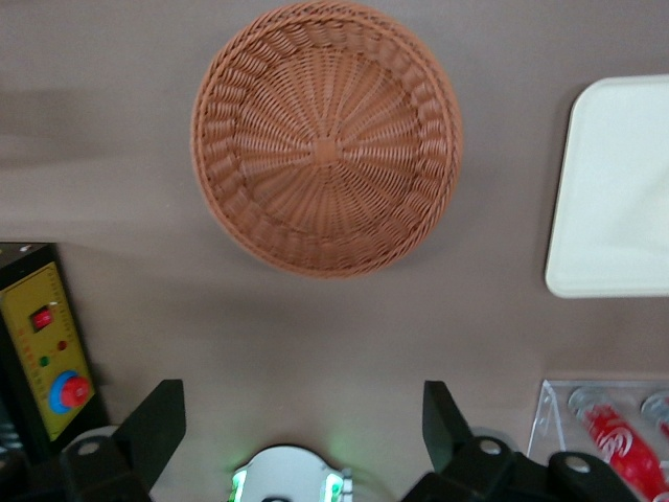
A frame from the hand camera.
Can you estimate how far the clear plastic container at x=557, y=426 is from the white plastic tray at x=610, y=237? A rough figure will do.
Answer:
roughly 0.31 meters
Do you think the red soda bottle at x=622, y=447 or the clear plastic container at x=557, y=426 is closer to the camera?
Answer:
Closer: the red soda bottle
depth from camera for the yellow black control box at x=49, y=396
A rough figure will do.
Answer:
Somewhere near 0.55 meters.
